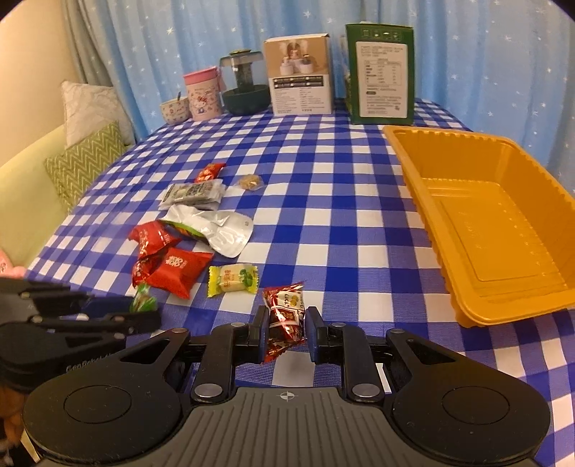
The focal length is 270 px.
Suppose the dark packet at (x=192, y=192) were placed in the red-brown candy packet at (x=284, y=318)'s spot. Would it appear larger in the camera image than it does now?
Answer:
Yes.
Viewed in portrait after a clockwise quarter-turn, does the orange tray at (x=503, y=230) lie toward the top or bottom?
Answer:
Bottom.
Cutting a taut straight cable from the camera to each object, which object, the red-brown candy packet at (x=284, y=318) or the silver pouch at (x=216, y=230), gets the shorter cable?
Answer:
The red-brown candy packet.
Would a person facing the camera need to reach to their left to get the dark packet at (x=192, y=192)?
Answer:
No.
